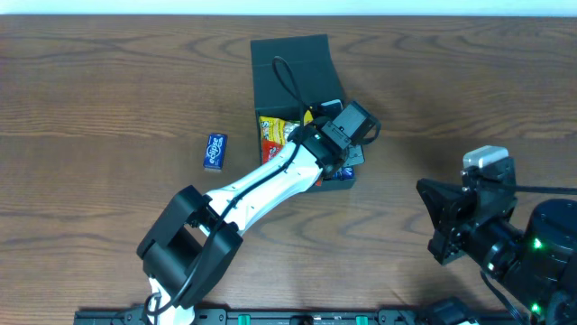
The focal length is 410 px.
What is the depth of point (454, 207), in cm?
46.4
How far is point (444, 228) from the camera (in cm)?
44.9
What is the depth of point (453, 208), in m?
0.465
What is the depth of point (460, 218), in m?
0.456
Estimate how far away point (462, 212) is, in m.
0.475
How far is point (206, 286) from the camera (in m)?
0.486
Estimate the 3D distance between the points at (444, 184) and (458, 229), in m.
0.080
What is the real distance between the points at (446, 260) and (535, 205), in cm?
13.4
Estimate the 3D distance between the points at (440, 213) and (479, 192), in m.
0.059
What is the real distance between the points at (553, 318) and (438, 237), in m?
0.141
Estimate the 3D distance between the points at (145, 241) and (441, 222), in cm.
35.6
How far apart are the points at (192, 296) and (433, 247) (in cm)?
28.4
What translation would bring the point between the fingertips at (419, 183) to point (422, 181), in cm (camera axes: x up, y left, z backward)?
0.4, 0.0, 1.0
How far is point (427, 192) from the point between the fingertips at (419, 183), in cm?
1.6
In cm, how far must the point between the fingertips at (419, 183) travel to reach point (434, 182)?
2.5
